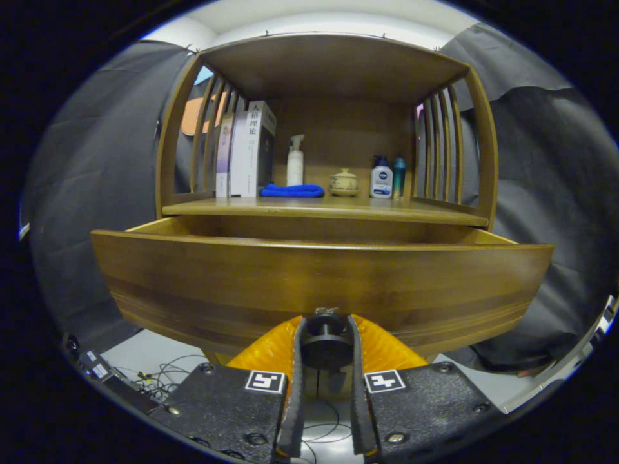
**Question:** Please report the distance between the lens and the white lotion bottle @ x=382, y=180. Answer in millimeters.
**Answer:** 543 mm

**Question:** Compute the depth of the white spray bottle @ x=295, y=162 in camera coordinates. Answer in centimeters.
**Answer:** 53.4 cm

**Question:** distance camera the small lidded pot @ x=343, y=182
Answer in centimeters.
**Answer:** 51.1 cm

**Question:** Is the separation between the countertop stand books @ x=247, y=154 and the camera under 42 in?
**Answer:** yep

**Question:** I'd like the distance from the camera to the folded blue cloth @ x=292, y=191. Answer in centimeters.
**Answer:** 45.7 cm

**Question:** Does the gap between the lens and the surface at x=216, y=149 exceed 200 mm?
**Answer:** yep

